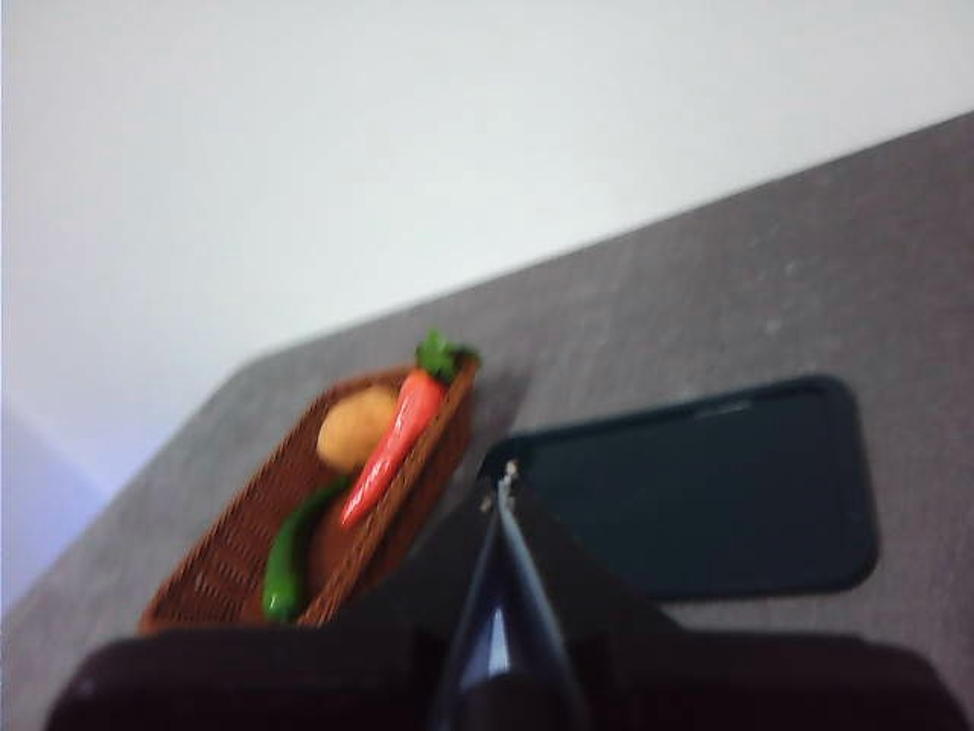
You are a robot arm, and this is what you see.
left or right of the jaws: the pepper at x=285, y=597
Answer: Left
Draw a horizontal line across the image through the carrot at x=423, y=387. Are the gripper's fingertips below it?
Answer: Yes
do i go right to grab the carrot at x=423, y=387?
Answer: No
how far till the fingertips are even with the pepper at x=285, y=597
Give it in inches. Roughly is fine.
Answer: ~11 in
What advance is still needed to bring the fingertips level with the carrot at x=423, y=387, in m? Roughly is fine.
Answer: ~0.42 m
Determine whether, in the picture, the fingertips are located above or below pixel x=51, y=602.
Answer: Above
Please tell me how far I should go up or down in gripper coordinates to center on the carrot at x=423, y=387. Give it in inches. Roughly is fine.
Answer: Down: 6 in
